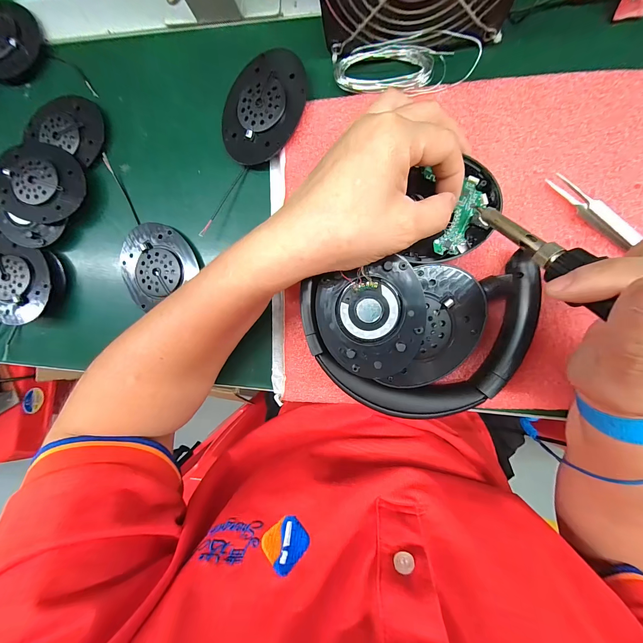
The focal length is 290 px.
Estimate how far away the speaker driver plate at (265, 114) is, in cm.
22.7
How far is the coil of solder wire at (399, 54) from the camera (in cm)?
20.6
